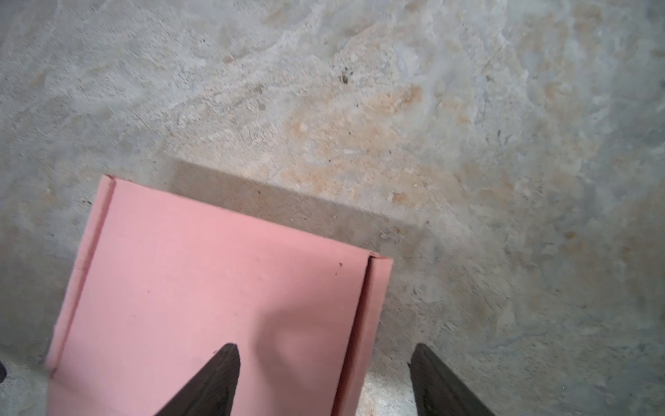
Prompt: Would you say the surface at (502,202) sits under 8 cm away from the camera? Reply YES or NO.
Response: NO

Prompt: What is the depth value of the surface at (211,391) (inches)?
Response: ~2.8 in

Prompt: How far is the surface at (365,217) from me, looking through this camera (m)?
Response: ~0.148 m

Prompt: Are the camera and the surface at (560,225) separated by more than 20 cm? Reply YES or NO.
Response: NO

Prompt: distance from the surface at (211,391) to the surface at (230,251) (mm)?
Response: ~58 mm

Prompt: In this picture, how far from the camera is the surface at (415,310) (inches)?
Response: ~5.4 in

